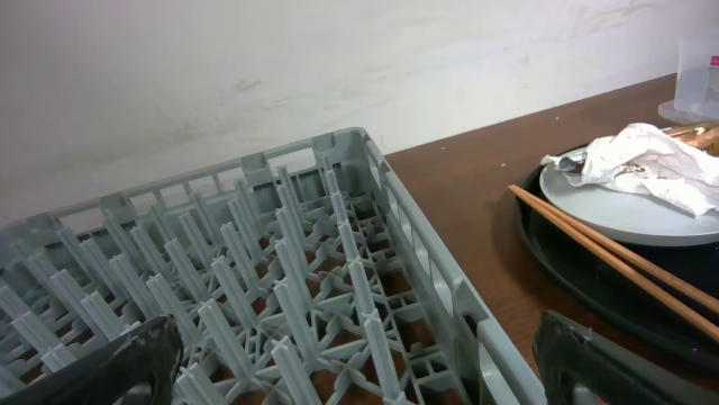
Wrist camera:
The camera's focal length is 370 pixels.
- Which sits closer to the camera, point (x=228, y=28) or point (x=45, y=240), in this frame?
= point (x=45, y=240)
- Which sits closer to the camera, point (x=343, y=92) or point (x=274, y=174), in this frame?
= point (x=274, y=174)
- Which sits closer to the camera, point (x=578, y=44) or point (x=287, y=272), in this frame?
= point (x=287, y=272)
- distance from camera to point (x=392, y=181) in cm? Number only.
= 32.5
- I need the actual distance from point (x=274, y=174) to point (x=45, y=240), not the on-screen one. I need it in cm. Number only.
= 28.3
